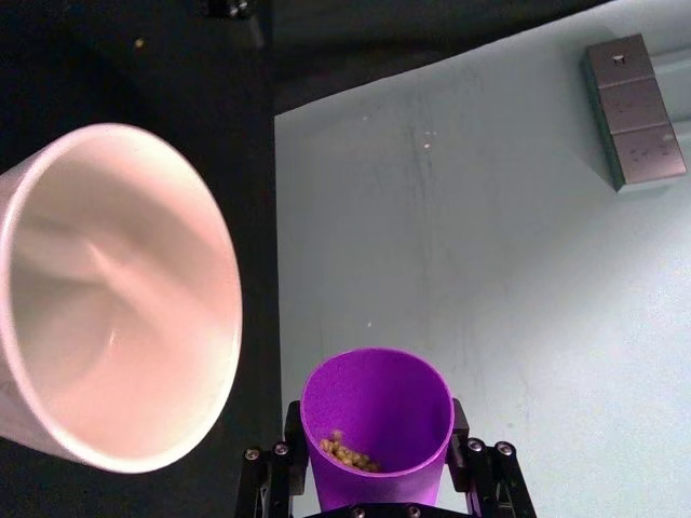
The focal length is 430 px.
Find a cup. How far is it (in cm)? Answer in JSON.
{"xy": [121, 302], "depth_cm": 23.0}
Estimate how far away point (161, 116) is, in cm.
33.3
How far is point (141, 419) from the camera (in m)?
0.186
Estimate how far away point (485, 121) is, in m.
0.778
